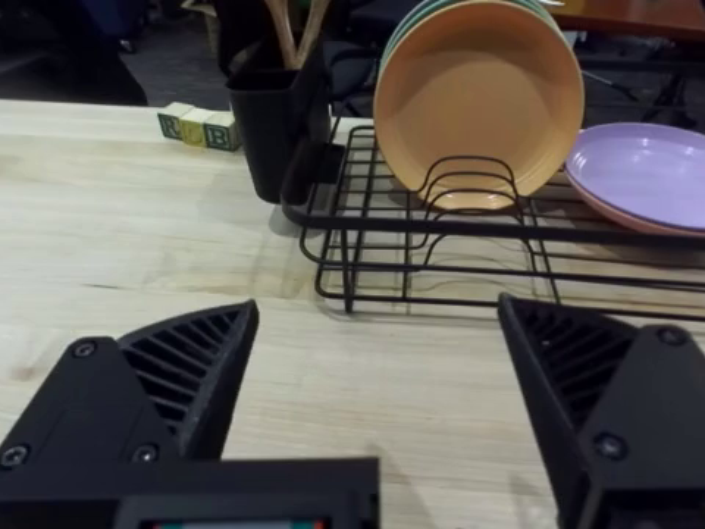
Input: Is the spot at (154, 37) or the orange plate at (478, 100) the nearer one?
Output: orange plate at (478, 100)
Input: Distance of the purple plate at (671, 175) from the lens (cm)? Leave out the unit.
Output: 48.4
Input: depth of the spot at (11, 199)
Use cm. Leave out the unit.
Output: 51.9
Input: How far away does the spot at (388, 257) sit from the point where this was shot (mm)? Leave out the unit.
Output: 445
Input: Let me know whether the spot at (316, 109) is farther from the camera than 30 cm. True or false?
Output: true
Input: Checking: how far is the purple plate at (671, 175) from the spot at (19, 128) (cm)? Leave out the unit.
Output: 69.8
